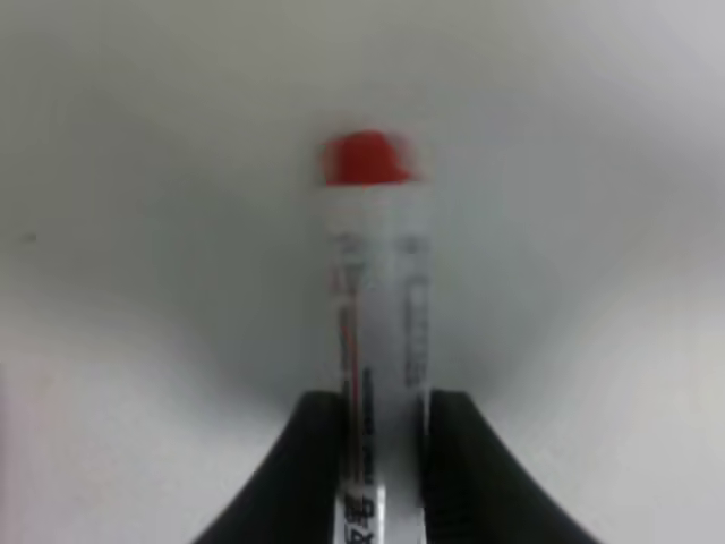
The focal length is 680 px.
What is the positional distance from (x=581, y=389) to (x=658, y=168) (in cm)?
4.1

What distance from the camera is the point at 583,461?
129 millimetres

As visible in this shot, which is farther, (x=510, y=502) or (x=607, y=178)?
(x=607, y=178)

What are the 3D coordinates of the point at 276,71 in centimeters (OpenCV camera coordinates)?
(-1.4, -3.4, 11.2)

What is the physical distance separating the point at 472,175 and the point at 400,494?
0.055 meters

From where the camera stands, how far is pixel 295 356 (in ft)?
0.403

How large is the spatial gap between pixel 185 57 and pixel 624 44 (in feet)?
0.237

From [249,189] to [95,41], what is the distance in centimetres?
3.3

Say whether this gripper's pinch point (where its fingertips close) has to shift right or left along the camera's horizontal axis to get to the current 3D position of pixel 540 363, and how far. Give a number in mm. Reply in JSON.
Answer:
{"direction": "right", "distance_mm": 28}

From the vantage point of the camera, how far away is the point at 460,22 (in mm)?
112

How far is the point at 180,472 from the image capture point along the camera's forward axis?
124 mm

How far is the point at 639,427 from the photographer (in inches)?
5.02

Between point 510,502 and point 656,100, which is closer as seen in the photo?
point 510,502

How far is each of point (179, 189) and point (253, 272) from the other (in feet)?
0.061

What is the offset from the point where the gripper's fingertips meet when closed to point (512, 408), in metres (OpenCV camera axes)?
(0.024, -0.006, 0.007)

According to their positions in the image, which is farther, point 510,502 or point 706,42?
point 706,42

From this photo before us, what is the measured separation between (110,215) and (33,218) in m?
0.012

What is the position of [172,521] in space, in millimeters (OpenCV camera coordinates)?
(-34, 45, 126)

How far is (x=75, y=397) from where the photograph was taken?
0.121 meters

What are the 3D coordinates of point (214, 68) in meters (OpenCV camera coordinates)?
(-0.024, -0.034, 0.112)

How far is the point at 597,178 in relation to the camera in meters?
0.119

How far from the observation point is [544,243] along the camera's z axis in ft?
0.395

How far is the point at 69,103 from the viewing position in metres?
0.112

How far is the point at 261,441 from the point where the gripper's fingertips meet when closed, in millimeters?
24
